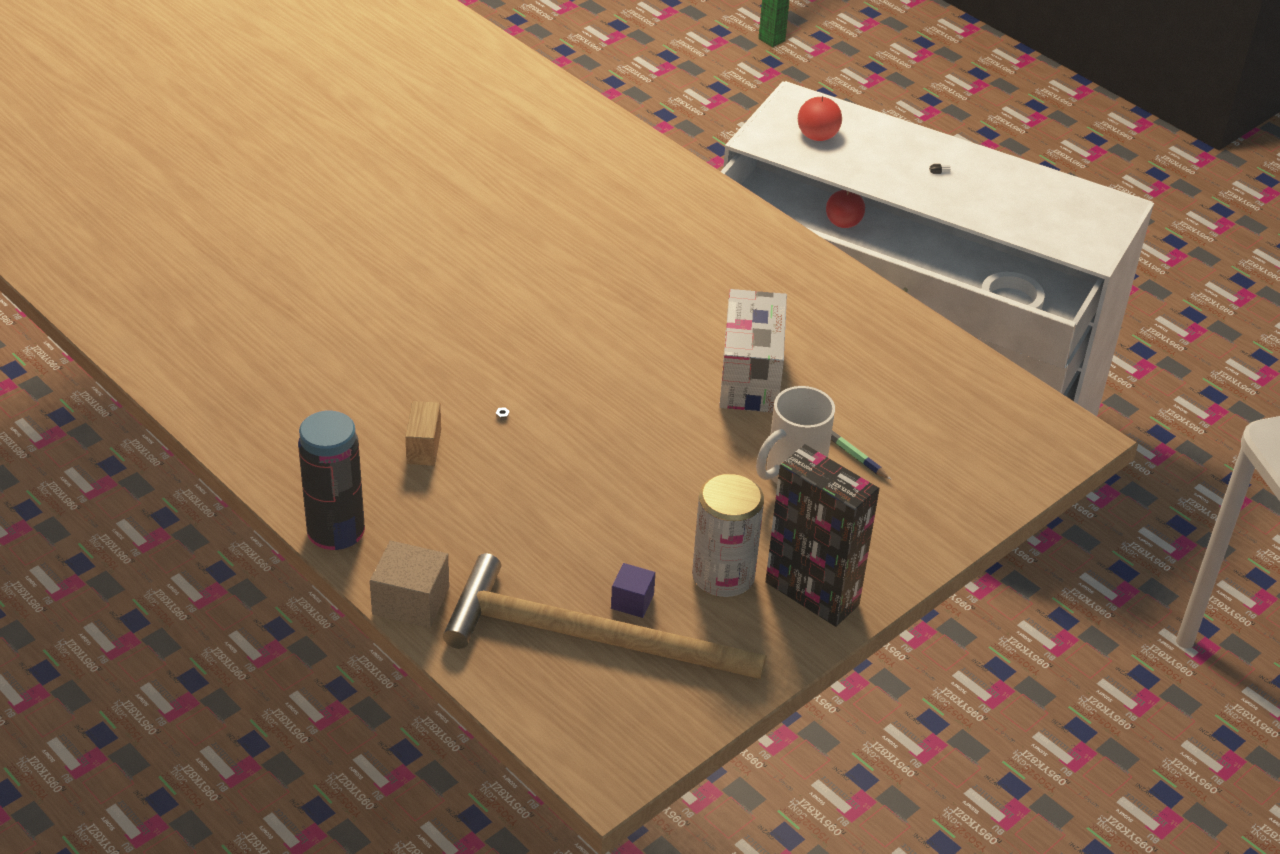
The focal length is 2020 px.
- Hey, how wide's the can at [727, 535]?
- around 6cm
